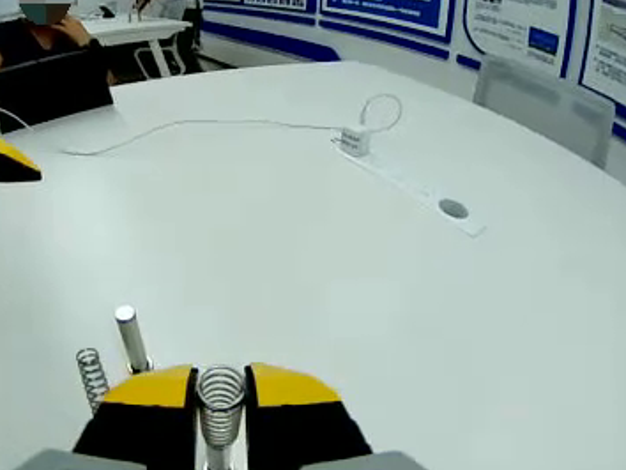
[request] Compare the surface at (211, 338) with the spring at (218, 412): which one is closer to the camera?
[reply] The spring at (218, 412).
[request] Compare the surface at (312, 241) with the surface at (48, 283): which one is closer to the camera?
[reply] The surface at (48, 283).
[request] Compare the surface at (345, 311) with the surface at (152, 170): which one is closer to the camera?
[reply] The surface at (345, 311).
[request] Compare the surface at (441, 64) with the surface at (170, 78): which one is closer to the camera?
[reply] The surface at (170, 78).
